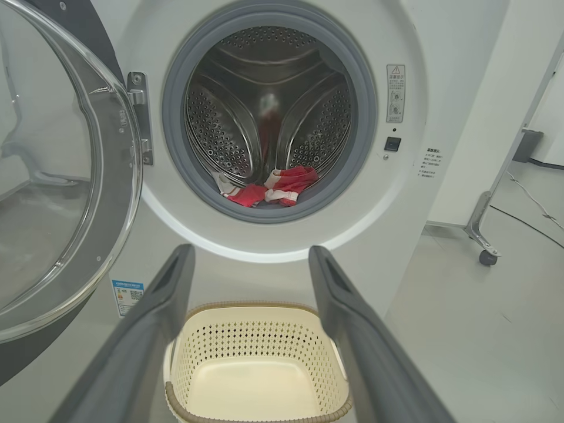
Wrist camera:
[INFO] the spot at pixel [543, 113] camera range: 107.6 inches
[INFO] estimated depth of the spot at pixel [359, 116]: 17.3 inches
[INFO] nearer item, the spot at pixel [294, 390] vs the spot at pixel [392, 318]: The spot at pixel [294, 390]
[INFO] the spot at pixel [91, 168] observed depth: 12.6 inches
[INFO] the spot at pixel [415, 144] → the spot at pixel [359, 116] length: 3.9 inches
